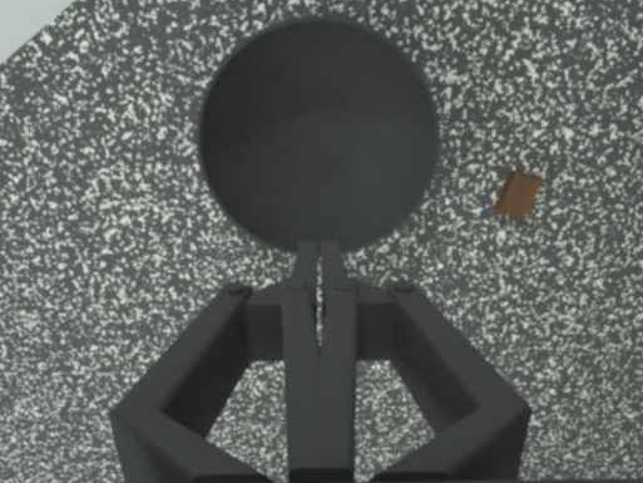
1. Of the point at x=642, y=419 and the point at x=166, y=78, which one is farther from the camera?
The point at x=642, y=419
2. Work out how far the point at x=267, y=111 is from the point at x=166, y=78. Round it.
3 inches
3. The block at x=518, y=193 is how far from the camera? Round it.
16 inches
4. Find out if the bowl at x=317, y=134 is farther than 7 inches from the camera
Yes
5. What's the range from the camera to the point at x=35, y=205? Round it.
16 inches
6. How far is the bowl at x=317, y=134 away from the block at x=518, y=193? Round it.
7 inches
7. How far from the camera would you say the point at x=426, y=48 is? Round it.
14 inches
